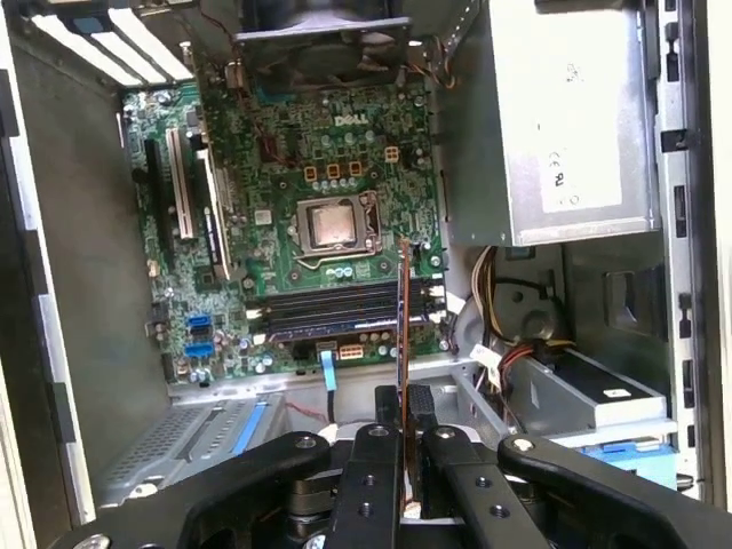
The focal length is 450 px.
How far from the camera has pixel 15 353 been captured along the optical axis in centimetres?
21.9

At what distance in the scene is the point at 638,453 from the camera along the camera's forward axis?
0.243 metres

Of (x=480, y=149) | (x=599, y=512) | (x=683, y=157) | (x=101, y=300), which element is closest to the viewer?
(x=599, y=512)

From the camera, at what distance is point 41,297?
0.222 m

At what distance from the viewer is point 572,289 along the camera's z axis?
0.385 meters

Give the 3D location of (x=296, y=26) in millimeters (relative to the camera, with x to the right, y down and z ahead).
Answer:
(-35, -127, 226)

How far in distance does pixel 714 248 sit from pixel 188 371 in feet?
1.226

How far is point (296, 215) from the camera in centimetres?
37.2

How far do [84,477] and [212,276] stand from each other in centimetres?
17.8

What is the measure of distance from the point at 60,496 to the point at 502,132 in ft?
0.967

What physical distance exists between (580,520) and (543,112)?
201 mm

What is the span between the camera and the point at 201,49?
306 millimetres

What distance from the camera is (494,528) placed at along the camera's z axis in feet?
0.242

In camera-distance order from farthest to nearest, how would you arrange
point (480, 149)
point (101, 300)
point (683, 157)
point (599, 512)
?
point (101, 300) → point (480, 149) → point (683, 157) → point (599, 512)

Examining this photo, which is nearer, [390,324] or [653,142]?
[653,142]

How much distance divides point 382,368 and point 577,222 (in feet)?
0.712

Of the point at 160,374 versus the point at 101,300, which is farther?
the point at 160,374

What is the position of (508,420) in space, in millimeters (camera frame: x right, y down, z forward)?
(126, 125, 401)

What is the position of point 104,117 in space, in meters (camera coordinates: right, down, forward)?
(-0.199, -0.123, 0.340)

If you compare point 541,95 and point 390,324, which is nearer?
point 541,95

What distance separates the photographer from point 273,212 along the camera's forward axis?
37.3cm

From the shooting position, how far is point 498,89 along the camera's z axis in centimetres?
23.1

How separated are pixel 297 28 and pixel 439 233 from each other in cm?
20.2
